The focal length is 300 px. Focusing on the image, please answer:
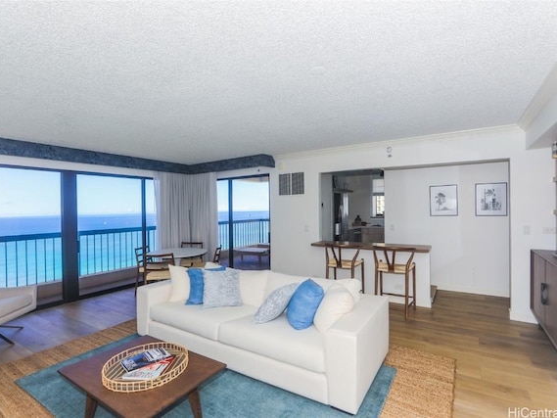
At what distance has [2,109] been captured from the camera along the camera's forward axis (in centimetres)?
295

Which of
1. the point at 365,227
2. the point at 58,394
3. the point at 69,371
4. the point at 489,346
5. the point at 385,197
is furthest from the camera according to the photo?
the point at 365,227

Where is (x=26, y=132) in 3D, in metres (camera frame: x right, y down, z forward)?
(-3.27, -0.99, 3.86)

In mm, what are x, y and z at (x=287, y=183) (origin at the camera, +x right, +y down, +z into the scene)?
(167, -481, 5698)

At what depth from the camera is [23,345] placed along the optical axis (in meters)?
3.30

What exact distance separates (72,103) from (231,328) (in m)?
2.58

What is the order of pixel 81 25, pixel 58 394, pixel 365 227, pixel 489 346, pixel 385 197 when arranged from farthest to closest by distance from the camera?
pixel 365 227 > pixel 385 197 > pixel 489 346 > pixel 58 394 > pixel 81 25

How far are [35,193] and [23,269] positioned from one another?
1.33m

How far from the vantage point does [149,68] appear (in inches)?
84.4

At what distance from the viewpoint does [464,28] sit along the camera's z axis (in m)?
1.73

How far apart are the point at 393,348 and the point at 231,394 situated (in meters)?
1.70

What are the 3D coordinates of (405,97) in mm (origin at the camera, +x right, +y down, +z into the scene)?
(1180, -1034, 2797)

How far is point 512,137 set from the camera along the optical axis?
385 cm

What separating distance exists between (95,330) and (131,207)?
9.65 ft

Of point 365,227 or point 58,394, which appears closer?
point 58,394

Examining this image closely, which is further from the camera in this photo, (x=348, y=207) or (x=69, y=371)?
(x=348, y=207)

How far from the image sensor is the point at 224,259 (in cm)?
775

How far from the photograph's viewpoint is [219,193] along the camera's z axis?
680 cm

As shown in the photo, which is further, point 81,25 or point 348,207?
point 348,207

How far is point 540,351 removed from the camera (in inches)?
118

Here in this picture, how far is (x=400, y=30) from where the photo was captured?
1.73m

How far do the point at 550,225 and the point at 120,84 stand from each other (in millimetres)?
4899

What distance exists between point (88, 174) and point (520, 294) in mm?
6695
